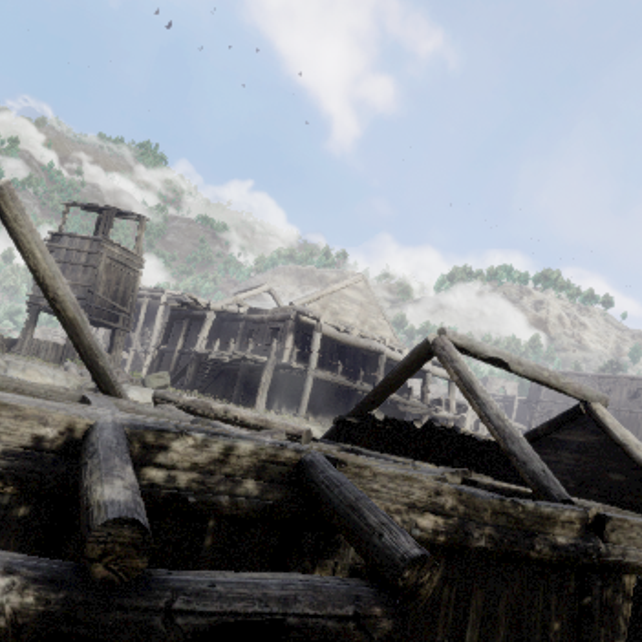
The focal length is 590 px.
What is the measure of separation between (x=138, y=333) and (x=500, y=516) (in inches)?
1865

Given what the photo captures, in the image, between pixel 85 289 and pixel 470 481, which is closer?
pixel 470 481

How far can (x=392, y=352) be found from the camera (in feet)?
103

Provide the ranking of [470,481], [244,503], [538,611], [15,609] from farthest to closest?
[470,481] > [538,611] > [244,503] > [15,609]

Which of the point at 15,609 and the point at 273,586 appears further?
the point at 273,586

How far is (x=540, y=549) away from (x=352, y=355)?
964 inches

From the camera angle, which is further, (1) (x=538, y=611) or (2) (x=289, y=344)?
(2) (x=289, y=344)

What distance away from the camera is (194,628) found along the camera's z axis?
3643 millimetres

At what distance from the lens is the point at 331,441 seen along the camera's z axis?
15.9 m

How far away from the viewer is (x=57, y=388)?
998 centimetres

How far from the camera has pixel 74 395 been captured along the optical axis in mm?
10041

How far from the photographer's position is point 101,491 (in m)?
4.06

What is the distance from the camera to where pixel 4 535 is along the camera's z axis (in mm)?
5237

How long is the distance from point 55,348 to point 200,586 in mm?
27492

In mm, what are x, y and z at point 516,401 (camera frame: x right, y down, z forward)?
(25715, 10947, 75966)

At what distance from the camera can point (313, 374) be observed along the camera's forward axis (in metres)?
27.3

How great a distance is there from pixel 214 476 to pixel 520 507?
4.35 m

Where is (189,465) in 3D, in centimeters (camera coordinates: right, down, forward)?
(-138, 154, 601)

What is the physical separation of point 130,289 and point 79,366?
27.3ft

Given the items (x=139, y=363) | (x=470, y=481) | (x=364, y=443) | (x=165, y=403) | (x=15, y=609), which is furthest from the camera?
(x=139, y=363)

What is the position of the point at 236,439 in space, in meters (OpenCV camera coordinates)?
(-0.91, 1.33, 6.28)

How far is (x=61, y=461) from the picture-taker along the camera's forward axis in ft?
18.0

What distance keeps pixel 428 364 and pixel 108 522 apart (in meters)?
30.8
